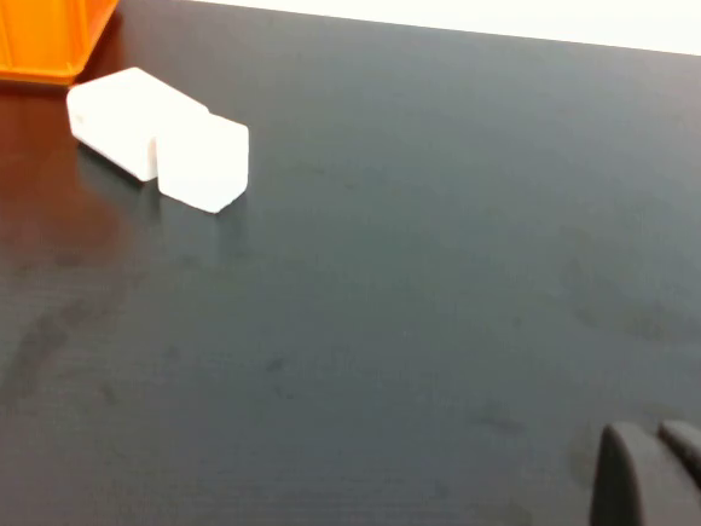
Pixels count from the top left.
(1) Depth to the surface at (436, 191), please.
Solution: 15.4 inches
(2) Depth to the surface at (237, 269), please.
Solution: 12.8 inches
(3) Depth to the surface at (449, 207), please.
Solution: 15.0 inches
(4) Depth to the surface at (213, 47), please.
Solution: 19.1 inches
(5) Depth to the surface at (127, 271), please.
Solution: 12.4 inches
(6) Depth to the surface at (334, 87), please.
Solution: 18.4 inches
